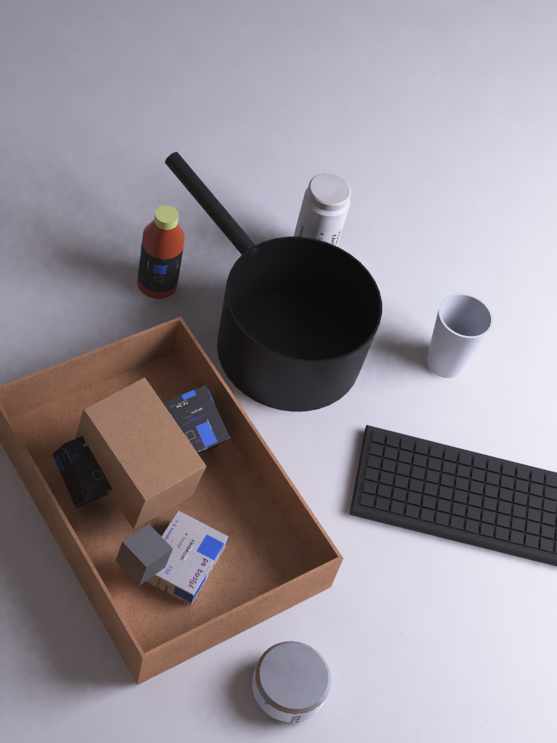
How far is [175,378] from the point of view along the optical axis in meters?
1.74

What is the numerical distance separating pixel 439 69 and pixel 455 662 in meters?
1.01

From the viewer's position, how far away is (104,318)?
1779 millimetres

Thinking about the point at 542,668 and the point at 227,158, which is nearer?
the point at 542,668

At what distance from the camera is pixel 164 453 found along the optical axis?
1519mm

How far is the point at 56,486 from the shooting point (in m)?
1.62

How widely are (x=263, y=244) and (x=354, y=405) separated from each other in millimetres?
240

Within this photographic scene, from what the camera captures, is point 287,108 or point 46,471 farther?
point 287,108

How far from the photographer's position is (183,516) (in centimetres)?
159.5

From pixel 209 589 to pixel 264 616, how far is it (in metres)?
0.07

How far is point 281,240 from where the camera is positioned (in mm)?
1756

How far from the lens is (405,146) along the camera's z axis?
80.83 inches

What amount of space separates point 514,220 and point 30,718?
101.5cm

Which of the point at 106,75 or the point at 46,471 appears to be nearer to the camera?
the point at 46,471

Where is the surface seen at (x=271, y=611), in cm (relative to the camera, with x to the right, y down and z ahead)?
(-0.8, 27.5, 155.4)

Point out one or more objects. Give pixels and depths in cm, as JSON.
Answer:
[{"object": "pot", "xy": [289, 313], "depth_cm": 182.9}, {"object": "cup", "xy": [463, 322], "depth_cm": 179.7}]

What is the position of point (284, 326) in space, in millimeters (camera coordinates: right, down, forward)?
(8, -61, 1815)

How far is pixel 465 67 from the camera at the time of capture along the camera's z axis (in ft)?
7.15
